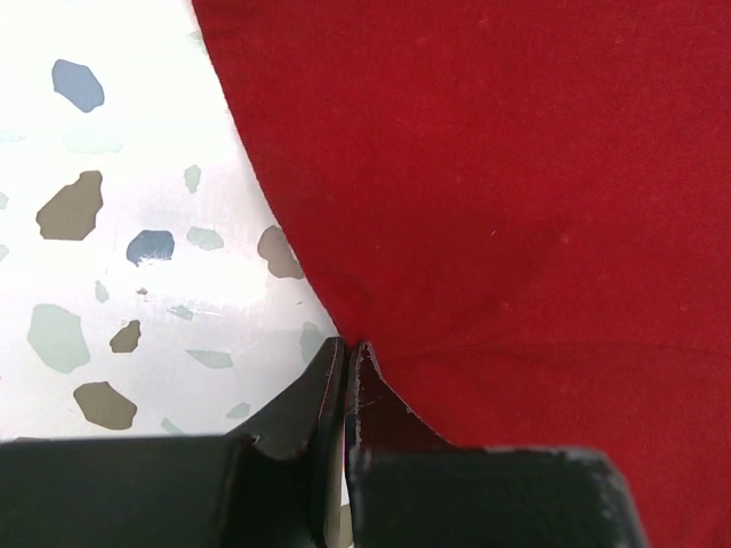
(1) What is the distance between the camera and the bare white speckled terrazzo table at (114, 285)? (in centimetres)
Solution: The depth is 14.3 cm.
(2) Can you tell how far the large deep red soft-cloth t-shirt at (514, 171) is from the camera? (in centimetres)
Solution: Its depth is about 14.7 cm.
(3) Is distance camera to pixel (40, 228) smaller than 6 cm? (Y/N)
Solution: N
(4) Does the camera see pixel (259, 39) at a greater distance than pixel (583, 230)? (Y/N)
Solution: N
